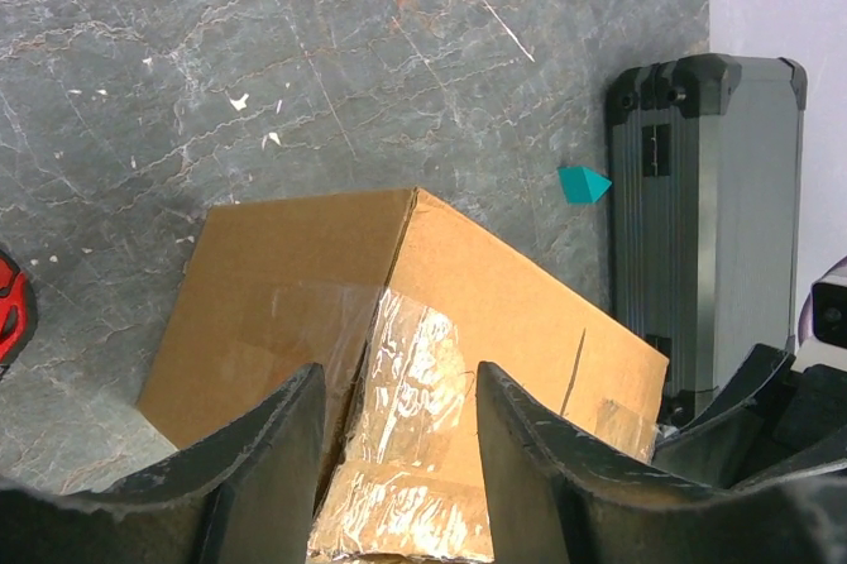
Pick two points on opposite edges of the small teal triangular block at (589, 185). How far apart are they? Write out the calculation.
Physical span ~ 4.1 cm
Endpoints: (561, 185), (609, 185)
Span in pixels = 609 - 561 = 48 px
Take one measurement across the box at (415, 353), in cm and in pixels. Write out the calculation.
Physical span ~ 10.0 cm
Endpoints: (318, 493), (496, 239)
Span in pixels = sqrt((496 - 318)**2 + (493 - 239)**2) = 310 px
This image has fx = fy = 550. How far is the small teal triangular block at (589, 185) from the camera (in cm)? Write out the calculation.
Depth = focal length * physical span / span in pixels = 550 * 4.1 / 48 = 47.0 cm
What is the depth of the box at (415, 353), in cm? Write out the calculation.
Depth = focal length * physical span / span in pixels = 550 * 10.0 / 310 = 17.7 cm
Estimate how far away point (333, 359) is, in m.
0.166
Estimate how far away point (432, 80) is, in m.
0.367
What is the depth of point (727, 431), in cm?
29.2
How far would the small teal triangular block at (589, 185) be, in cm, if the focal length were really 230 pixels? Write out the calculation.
Depth = focal length * physical span / span in pixels = 230 * 4.1 / 48 = 19.6 cm
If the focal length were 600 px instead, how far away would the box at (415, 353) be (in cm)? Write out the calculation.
Depth = focal length * physical span / span in pixels = 600 * 10.0 / 310 = 19.4 cm
